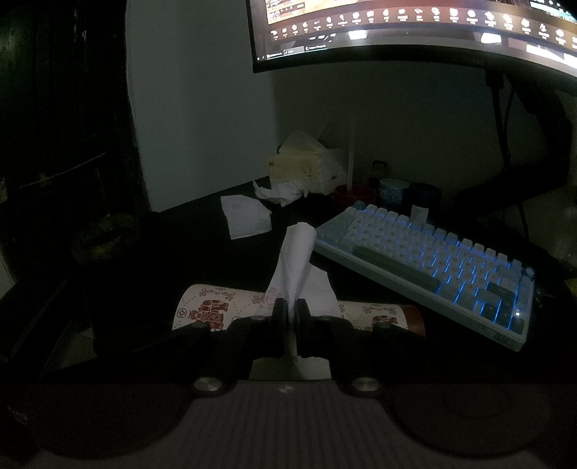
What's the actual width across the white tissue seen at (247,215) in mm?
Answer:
71
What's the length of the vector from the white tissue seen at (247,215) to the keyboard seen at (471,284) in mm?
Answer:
343
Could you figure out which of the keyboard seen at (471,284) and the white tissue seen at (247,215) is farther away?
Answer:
white tissue
